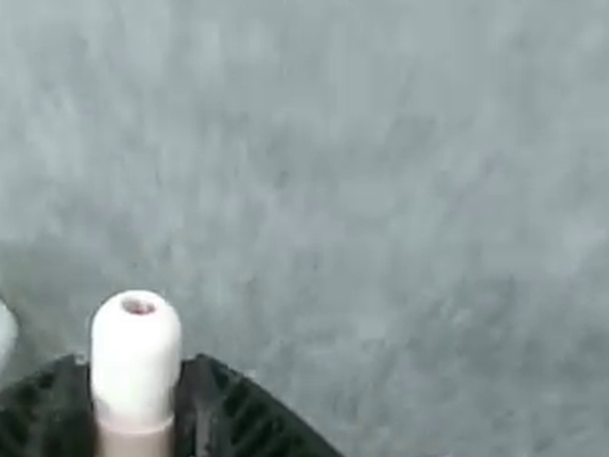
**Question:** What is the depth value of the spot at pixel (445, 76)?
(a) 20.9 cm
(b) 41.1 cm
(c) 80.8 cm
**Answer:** a

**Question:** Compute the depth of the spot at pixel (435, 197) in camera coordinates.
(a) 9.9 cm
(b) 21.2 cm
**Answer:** b

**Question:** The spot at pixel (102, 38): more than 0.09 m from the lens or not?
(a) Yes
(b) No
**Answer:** a

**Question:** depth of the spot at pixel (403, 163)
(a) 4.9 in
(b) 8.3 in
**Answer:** b

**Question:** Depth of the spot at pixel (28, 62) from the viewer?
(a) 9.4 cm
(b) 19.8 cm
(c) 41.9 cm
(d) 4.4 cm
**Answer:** b

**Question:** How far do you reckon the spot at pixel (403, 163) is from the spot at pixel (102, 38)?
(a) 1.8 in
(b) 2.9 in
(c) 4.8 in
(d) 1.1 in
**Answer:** b

